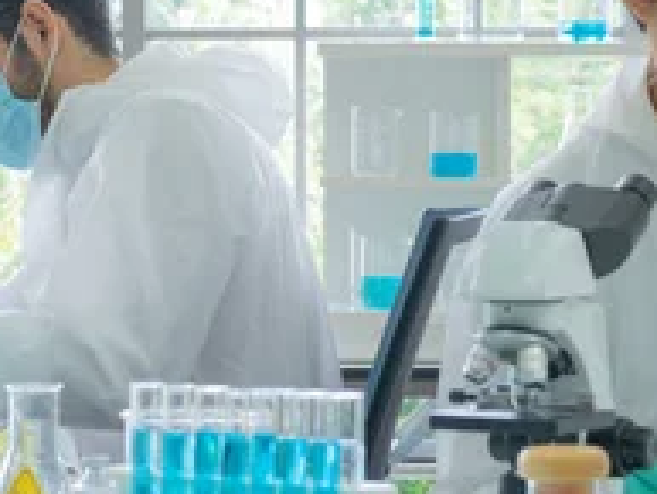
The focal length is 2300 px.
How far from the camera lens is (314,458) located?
1.64 m

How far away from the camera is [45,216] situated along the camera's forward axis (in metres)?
3.37

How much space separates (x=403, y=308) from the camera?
2459 mm

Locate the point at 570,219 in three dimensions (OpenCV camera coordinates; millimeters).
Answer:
(205, -23, 1949)

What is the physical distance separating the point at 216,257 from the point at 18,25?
0.53 metres

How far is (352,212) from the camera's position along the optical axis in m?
5.21

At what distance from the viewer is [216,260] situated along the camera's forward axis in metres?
3.06

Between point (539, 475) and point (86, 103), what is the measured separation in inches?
64.9

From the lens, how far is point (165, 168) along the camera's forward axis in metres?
3.04

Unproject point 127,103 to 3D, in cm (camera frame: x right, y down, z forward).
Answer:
(-27, -19, 312)

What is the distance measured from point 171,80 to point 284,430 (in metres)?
1.62

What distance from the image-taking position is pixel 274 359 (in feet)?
10.4

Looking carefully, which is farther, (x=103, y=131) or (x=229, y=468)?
(x=103, y=131)

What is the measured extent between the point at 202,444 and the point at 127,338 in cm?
131

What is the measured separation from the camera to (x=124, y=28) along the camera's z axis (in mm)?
5453

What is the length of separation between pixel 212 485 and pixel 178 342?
1.42 meters

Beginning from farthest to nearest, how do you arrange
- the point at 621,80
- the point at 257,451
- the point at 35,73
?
the point at 35,73, the point at 621,80, the point at 257,451

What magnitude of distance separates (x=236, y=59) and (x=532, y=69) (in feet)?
6.95

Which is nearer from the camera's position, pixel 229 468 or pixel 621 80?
pixel 229 468

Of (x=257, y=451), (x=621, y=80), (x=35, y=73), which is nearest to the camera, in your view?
(x=257, y=451)

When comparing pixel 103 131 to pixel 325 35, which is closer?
pixel 103 131

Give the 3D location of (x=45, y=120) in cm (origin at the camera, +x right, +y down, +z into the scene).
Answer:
(-42, -19, 342)

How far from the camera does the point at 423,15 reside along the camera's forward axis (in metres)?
5.26
